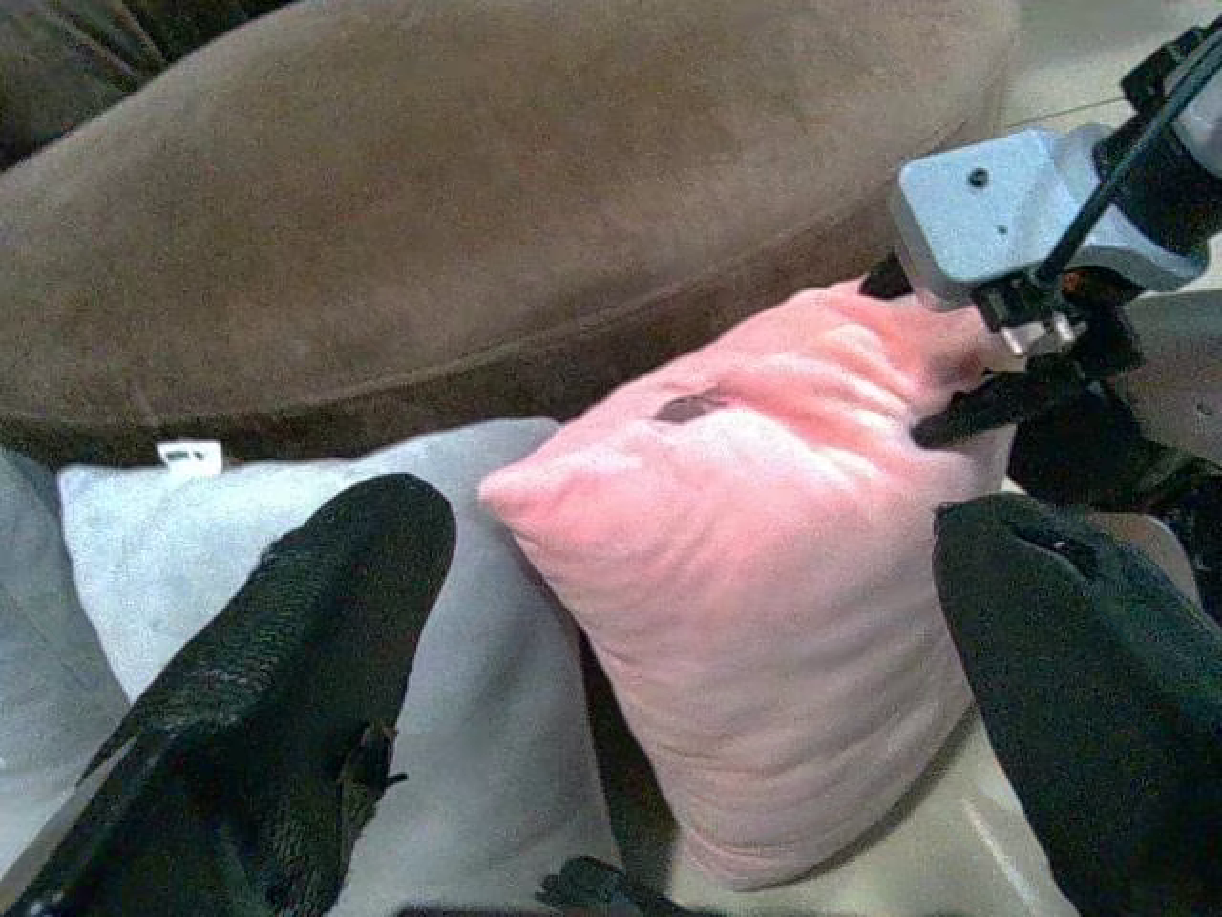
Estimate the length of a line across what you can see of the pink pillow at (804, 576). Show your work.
Actual size ~ 21.3 cm
Edges: (614, 686), (1003, 462)
Size in the image = sqrt((1003 - 614)**2 + (686 - 462)**2) = 449 px
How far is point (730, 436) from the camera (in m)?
0.313
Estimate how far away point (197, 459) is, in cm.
36.9
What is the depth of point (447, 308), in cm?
35.5
